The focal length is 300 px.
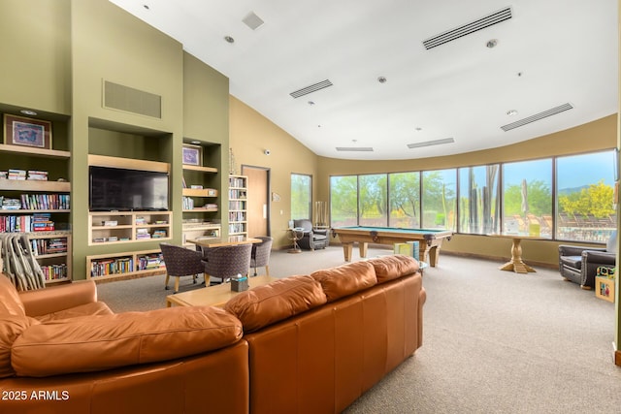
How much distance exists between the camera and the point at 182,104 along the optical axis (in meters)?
5.80

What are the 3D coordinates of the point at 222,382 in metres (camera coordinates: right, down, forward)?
(-0.33, 0.67, 1.12)

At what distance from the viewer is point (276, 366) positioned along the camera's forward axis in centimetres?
133

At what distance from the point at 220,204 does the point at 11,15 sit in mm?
4166

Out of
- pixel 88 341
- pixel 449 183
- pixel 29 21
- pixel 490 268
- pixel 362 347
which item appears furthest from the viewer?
pixel 449 183

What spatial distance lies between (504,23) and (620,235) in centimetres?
277

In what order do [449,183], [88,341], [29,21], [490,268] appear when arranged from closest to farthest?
1. [88,341]
2. [29,21]
3. [490,268]
4. [449,183]

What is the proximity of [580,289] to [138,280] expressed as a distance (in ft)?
23.1

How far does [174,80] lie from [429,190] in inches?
265

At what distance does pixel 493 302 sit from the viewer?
387cm

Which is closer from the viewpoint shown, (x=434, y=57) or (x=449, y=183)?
(x=434, y=57)

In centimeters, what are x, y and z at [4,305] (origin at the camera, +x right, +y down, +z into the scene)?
(-169, 55, 163)

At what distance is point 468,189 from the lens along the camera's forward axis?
7516 millimetres

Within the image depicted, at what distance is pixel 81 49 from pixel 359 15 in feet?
13.9

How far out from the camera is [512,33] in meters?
3.76

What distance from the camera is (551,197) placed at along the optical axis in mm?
6227

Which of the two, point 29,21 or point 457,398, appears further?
point 29,21

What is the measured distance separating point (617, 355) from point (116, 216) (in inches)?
266

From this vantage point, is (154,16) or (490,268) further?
(490,268)

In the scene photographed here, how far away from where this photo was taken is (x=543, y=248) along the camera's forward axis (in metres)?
6.12

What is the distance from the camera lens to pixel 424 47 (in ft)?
14.1

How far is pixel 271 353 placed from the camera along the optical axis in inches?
51.6

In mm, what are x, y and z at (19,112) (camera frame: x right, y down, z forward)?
(-4365, -1414, 4434)
